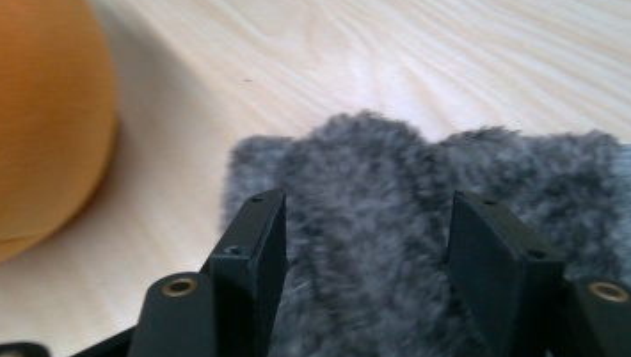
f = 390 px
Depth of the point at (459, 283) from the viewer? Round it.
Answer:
9 cm
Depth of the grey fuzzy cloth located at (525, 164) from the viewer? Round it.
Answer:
12 cm
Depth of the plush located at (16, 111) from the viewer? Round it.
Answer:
12 cm
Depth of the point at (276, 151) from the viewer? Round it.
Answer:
15 cm
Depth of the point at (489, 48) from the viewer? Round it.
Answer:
17 cm
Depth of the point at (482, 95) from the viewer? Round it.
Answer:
16 cm
